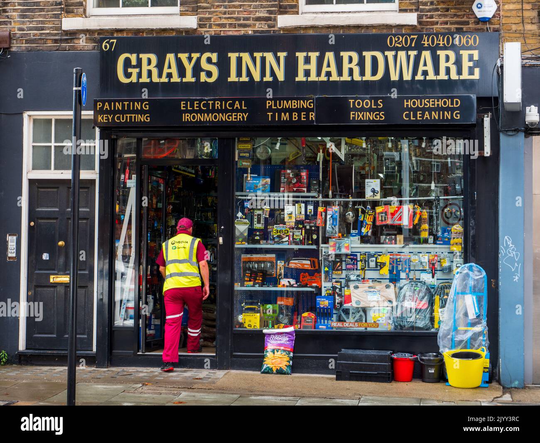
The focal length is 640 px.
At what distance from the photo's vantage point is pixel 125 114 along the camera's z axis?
28.0 ft

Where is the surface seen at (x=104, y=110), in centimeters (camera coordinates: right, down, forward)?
(-222, -149, 855)

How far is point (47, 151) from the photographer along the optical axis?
9.02 meters

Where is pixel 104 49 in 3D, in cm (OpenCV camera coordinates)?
(-225, -234, 870)

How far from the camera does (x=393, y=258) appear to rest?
8.70m

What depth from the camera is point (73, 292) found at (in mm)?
5914

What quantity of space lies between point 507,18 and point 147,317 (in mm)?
6301

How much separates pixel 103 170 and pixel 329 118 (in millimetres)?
3177

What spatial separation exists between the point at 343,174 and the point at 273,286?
5.99ft

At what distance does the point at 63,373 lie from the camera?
8.45m

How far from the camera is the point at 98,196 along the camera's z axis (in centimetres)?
886

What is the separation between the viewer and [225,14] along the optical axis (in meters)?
8.70

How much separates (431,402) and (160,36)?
578cm

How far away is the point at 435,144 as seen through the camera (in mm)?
8562

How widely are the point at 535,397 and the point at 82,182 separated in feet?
21.3

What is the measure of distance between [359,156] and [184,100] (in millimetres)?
2484

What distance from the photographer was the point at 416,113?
8.17m

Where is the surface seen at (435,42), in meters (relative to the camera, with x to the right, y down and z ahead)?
(2.14, -2.32, 8.27)
